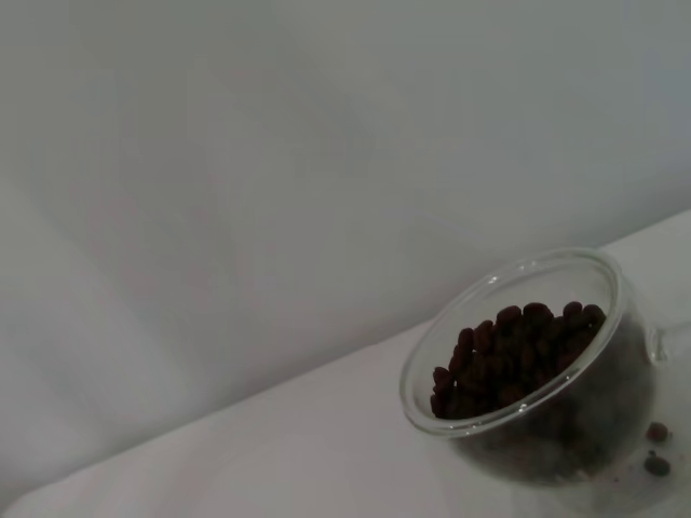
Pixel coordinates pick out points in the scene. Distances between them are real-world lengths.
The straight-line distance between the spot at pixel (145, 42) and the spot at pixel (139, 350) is 10.3 in.
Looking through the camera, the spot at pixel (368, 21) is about 13.6 in away.
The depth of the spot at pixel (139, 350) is 21.2 in.
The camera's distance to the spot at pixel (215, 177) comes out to 16.6 in.
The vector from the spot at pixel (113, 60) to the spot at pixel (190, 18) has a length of 2.3 in.
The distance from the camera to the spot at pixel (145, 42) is 14.8 in.
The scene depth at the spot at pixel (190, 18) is 14.3 in.
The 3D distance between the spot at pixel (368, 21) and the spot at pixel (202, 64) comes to 4.0 in.
